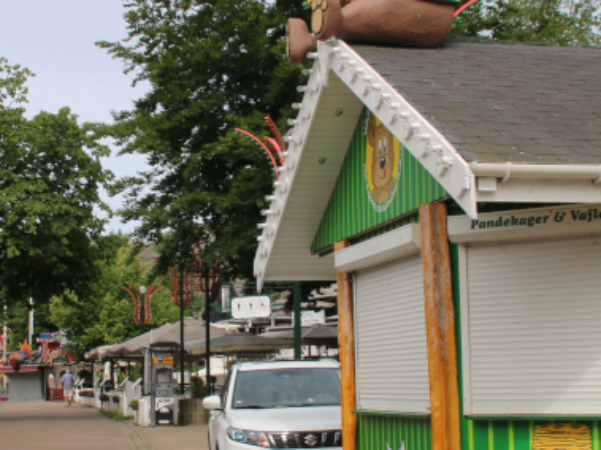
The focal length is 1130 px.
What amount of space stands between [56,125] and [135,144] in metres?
11.7

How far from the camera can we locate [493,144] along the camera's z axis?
22.8 feet

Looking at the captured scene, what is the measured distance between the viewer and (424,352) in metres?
8.50

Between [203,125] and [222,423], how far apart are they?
15337 millimetres

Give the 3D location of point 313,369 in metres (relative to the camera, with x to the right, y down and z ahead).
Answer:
(0.15, 1.82, 14.25)

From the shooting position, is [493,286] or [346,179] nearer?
[493,286]

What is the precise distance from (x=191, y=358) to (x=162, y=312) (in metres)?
25.5

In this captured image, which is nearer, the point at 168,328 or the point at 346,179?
the point at 346,179

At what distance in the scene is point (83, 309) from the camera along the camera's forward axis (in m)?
66.5

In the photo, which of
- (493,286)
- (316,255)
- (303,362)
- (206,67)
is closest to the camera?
(493,286)

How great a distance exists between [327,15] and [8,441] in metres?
20.6

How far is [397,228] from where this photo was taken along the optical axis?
880 cm

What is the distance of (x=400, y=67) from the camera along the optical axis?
29.4 ft

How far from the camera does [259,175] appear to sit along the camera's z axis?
86.6 feet

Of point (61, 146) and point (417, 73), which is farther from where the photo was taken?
point (61, 146)

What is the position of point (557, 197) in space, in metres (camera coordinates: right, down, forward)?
(1.48, -0.16, 6.73)

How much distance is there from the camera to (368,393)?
983 cm

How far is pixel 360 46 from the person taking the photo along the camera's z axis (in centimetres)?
960

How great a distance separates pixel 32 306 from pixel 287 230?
31.1 meters

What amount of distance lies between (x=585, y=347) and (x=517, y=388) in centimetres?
52

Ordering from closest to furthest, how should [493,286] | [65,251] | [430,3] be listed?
[493,286] → [430,3] → [65,251]

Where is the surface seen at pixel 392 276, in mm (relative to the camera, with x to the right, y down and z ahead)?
(734, 416, 9246)

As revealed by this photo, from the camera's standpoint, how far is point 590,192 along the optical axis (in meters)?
6.76
